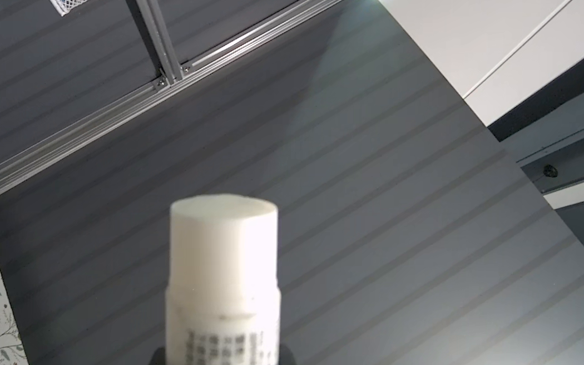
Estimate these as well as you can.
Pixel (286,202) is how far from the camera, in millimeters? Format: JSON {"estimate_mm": 729}
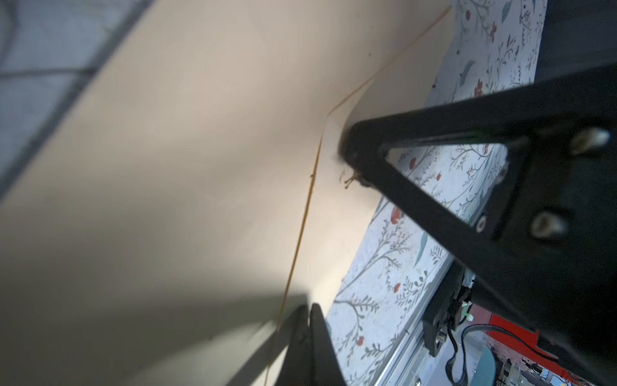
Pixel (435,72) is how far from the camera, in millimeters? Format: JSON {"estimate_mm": 131}
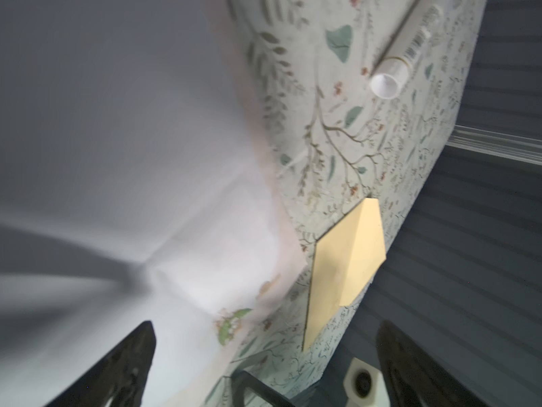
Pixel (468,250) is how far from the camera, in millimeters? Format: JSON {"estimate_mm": 559}
